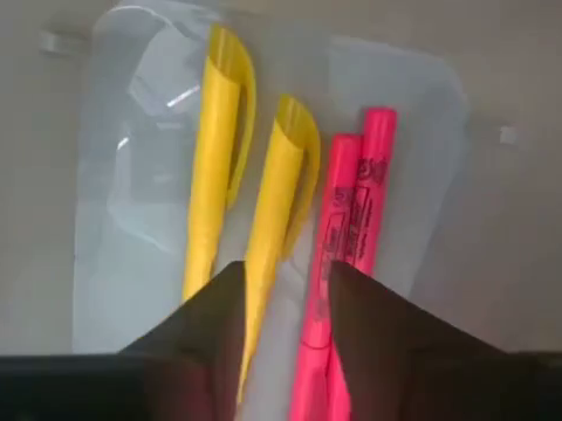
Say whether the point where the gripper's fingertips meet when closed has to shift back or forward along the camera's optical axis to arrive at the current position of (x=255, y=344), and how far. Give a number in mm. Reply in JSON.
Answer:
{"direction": "forward", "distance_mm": 30}

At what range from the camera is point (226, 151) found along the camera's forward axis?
4.48 inches

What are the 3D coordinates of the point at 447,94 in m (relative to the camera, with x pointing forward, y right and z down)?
(0.116, 0.049, -0.035)

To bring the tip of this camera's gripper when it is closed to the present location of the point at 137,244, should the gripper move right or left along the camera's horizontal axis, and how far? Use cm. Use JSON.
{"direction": "left", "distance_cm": 5.3}

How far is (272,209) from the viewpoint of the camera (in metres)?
0.120

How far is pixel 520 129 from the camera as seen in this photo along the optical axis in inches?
4.72

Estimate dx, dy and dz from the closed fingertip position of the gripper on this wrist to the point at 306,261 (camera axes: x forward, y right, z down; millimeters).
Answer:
(24, 6, -1)

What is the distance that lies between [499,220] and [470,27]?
61mm

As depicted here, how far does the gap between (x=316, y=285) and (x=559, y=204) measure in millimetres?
83

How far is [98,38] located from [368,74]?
0.263ft

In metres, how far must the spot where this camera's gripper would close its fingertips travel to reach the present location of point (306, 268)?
0.026

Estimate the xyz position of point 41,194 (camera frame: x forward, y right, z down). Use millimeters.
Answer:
(108, -72, -5)

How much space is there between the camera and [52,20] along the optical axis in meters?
0.094

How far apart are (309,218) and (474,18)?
0.248 ft

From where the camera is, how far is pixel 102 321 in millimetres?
141

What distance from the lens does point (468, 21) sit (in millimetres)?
113

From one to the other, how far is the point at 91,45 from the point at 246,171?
0.059m

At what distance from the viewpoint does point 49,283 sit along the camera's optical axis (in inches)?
4.81

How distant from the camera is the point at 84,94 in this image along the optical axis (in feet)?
0.371

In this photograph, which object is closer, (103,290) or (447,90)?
(447,90)

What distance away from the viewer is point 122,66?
111mm

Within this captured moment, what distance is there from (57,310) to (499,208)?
0.510 ft

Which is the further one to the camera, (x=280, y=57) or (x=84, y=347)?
(x=84, y=347)

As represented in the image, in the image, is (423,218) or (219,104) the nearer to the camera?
(219,104)

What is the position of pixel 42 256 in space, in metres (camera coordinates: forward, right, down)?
(0.116, -0.076, 0.015)
